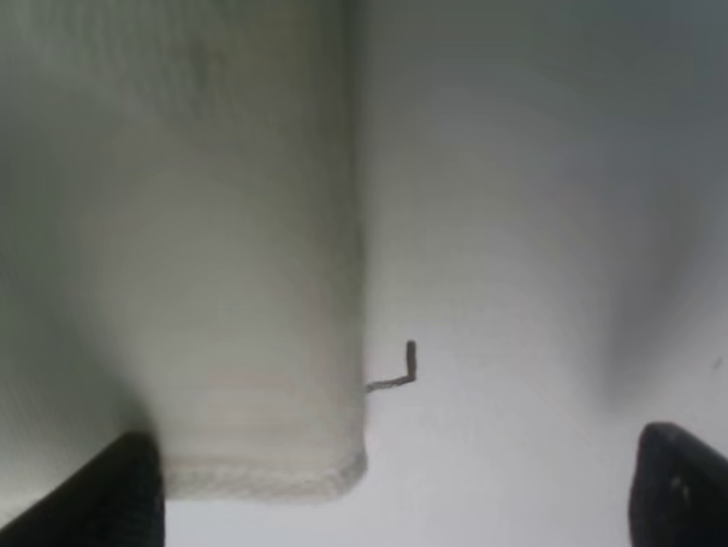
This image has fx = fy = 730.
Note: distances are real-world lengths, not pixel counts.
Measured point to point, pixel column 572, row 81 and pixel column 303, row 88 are 4.2 centimeters apart.
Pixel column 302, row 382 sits 12.8 centimeters from the camera.
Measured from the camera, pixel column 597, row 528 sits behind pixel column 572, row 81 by 3.7 centimeters.
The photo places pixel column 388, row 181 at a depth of 11.9 centimeters.
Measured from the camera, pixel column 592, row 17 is 11.2 centimeters away.
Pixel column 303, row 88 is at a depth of 10.8 centimeters.
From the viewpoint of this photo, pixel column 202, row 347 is 12.3 centimeters away.
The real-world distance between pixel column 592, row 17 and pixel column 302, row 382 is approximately 7.5 centimeters.
